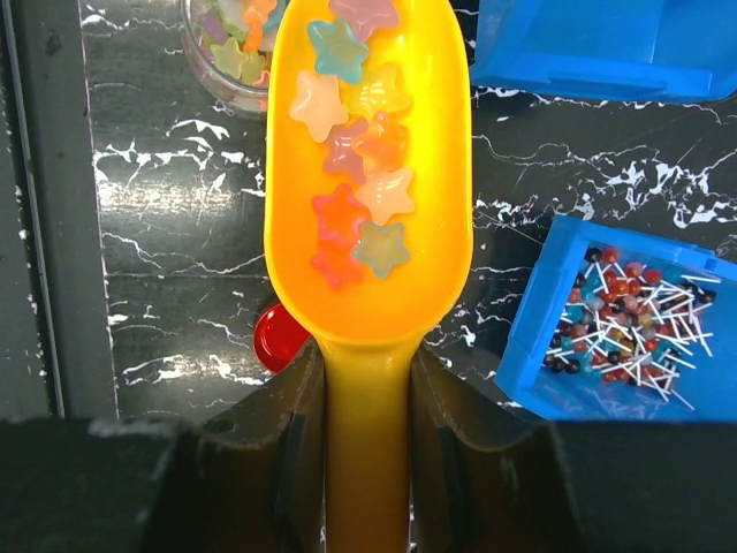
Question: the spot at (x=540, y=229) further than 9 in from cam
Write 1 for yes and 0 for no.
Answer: 1

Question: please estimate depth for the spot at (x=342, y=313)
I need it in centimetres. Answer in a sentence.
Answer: In camera coordinates, the spot at (x=342, y=313) has a depth of 11.8 cm.

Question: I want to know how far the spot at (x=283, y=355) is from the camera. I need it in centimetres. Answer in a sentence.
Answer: The camera is separated from the spot at (x=283, y=355) by 35.9 cm.

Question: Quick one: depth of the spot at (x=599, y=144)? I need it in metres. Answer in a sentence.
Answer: Seen from the camera, the spot at (x=599, y=144) lies at a depth of 0.381 m.

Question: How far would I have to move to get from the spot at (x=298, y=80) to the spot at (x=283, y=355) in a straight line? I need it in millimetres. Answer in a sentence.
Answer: The vector from the spot at (x=298, y=80) to the spot at (x=283, y=355) has a length of 265 mm.

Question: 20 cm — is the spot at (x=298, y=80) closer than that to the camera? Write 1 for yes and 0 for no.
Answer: 1

